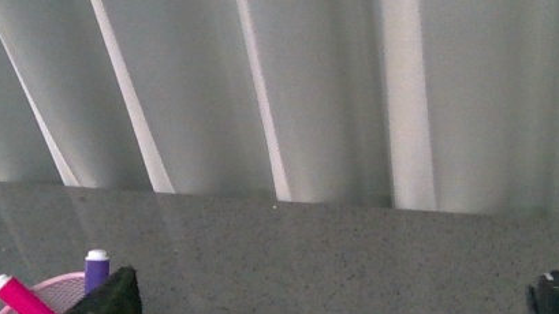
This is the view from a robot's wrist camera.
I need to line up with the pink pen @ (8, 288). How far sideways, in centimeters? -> I'd say 19 centimeters left.
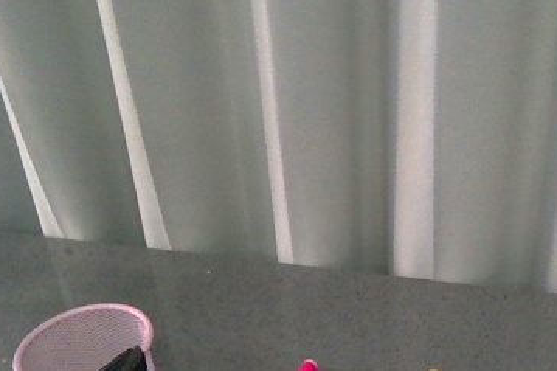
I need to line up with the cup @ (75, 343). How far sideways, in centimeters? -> I'd say 20 centimeters left.
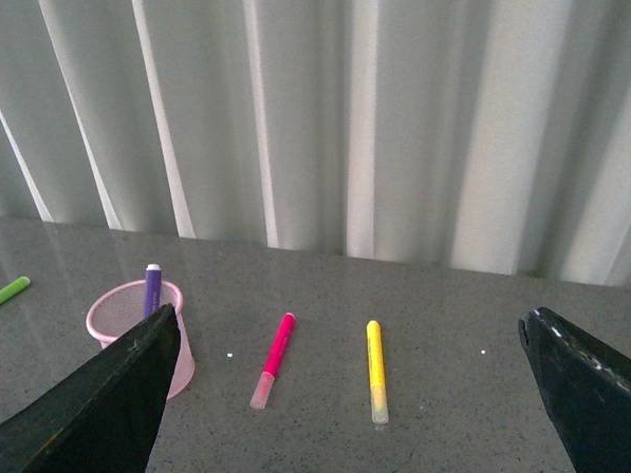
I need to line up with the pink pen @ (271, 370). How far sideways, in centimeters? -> I'd say 5 centimeters left.
